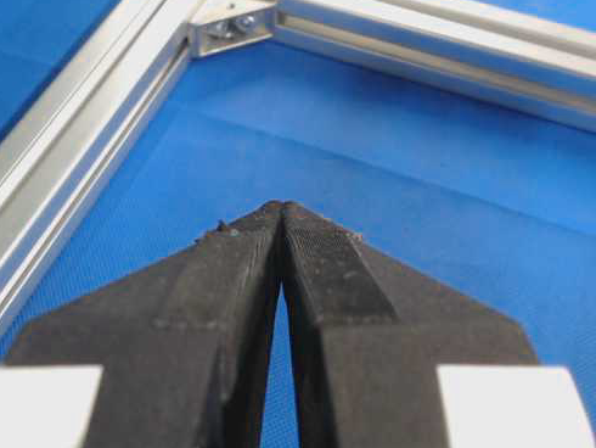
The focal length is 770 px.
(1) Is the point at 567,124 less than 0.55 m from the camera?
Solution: Yes.
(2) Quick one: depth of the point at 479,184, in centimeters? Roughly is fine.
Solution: 30 cm.
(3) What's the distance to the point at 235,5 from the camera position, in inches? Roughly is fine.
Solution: 13 in.
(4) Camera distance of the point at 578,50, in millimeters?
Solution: 307 mm.
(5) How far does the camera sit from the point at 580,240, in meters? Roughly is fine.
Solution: 0.29 m.
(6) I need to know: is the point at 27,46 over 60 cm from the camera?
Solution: No.
